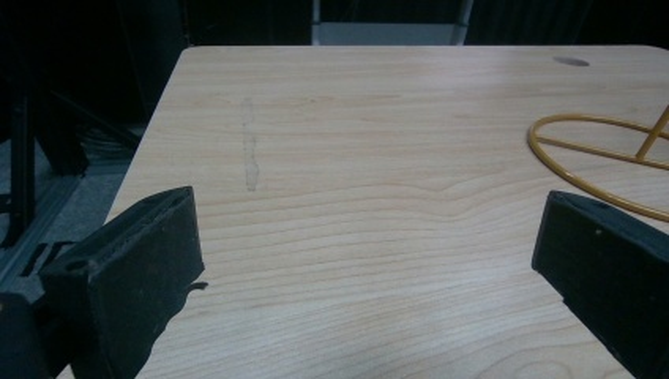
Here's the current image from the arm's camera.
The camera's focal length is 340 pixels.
**Question:** Does the spot at pixel 521,60 lie beyond 21cm of the camera? True or false?
**Answer:** True

**Question:** Say whether the spot at pixel 275,29 sits closer to the lens than the spot at pixel 529,333 does. True or false?
**Answer:** False

**Question:** The spot at pixel 564,243 is how far from the camera?
**Answer:** 8cm

